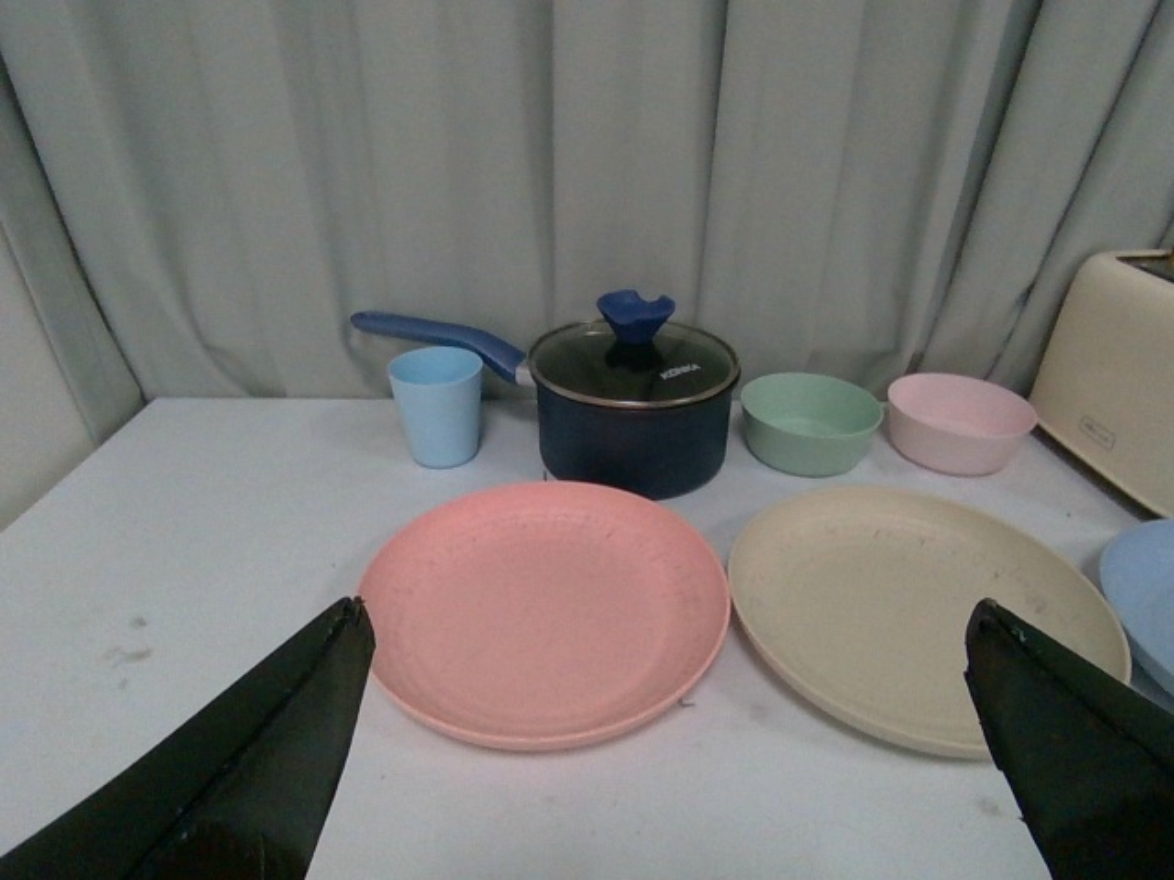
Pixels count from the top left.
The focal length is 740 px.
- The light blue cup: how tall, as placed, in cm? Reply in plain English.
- It's 8.3cm tall.
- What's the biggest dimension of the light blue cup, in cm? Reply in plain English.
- 10.2cm.
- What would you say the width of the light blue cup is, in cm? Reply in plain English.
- I'd put it at 6.4cm.
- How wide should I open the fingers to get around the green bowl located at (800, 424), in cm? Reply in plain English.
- Best guess: 11.0cm.
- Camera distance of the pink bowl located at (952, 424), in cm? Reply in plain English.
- About 67.1cm from the camera.
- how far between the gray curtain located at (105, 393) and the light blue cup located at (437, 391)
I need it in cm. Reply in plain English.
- They're about 33.3cm apart.
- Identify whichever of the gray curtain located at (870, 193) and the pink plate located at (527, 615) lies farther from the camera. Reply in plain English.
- The gray curtain is the farther one.
